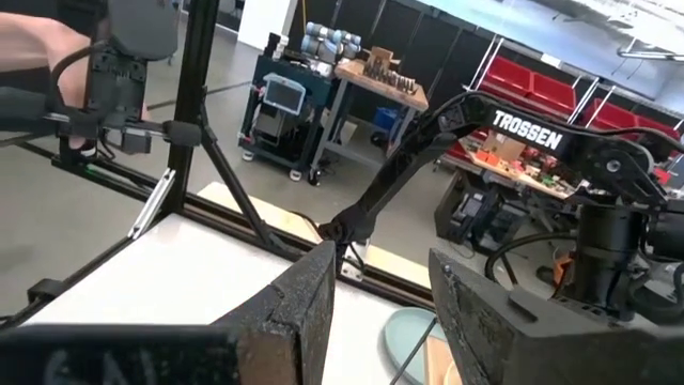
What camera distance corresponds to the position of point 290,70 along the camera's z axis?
2539mm

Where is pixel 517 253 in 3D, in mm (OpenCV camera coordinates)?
(1597, 543, 3160)

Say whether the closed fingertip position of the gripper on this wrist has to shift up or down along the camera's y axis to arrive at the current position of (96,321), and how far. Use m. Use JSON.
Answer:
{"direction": "down", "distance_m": 0.162}

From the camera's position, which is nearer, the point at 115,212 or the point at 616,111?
the point at 115,212

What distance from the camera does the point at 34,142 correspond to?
2.082 meters

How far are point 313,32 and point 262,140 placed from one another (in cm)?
98.2

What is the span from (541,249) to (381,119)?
207.1 cm

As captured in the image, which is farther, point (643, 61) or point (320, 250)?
point (643, 61)

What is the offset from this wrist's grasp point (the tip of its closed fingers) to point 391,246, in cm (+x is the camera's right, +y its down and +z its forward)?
(34.8, 36.8, 248.0)

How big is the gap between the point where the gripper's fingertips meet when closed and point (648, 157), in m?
0.397

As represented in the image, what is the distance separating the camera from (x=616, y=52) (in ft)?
13.802

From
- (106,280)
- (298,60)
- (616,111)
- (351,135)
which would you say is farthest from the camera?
(616,111)

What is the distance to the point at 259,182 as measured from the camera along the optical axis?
8.855 feet

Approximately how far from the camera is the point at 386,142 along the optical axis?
10.960 ft

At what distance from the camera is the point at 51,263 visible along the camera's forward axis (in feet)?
4.772

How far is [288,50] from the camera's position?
265.7 centimetres

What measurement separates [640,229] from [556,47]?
4.975 metres

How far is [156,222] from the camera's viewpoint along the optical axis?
707 millimetres

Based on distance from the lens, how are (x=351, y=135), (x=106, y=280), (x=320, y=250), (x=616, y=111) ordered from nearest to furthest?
(x=320, y=250)
(x=106, y=280)
(x=351, y=135)
(x=616, y=111)

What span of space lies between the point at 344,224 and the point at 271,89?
6.963 feet

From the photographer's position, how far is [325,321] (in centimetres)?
8.7

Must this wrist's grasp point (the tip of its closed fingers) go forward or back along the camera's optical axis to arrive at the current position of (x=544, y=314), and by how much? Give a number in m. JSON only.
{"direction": "back", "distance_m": 0.048}

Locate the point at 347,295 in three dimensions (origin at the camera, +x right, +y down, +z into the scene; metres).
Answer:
(0.009, 0.208, 0.714)

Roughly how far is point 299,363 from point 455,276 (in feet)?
0.135

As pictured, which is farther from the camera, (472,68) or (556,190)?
(472,68)

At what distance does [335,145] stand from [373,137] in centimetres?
56.6

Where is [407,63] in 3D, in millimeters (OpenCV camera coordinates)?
(795, -1627, 4287)
